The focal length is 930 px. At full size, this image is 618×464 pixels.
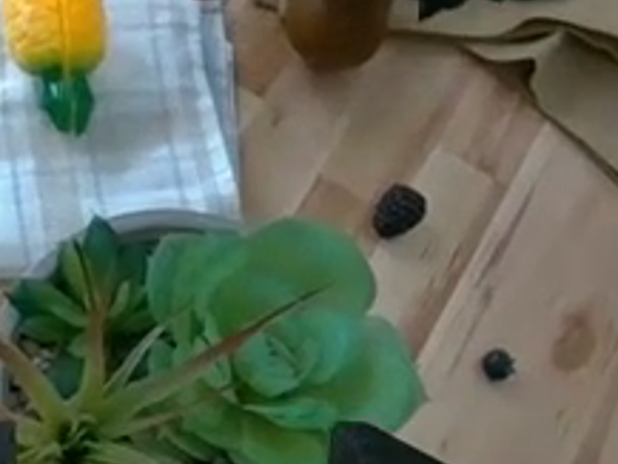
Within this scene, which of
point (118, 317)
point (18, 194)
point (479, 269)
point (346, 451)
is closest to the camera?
point (346, 451)

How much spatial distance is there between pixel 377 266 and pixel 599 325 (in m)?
0.117

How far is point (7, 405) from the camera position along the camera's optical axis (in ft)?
0.939

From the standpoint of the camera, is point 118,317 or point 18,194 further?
point 18,194

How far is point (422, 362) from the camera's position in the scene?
1.542 feet

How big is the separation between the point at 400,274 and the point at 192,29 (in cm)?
16.2

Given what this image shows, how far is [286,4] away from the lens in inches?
19.94

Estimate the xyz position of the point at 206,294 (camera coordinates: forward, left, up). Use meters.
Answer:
(0.288, 0.033, -0.020)

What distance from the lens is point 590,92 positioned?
54.4 centimetres

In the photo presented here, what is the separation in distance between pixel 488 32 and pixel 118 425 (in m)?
0.349

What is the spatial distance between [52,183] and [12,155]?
0.079ft

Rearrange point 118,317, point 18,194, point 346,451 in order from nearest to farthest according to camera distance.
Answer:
point 346,451
point 118,317
point 18,194

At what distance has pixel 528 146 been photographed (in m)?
0.528

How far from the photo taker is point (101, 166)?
433 mm

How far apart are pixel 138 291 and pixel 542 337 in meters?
0.265

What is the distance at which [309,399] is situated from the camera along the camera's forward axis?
289 mm

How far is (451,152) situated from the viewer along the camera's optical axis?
20.25 inches

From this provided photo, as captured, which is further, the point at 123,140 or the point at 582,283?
the point at 582,283

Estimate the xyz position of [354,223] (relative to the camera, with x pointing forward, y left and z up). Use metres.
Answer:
(0.486, -0.020, 0.004)

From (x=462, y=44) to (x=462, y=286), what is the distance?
136 millimetres

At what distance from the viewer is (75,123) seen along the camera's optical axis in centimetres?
42.2

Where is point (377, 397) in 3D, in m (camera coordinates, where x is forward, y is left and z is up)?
(0.297, -0.020, -0.052)
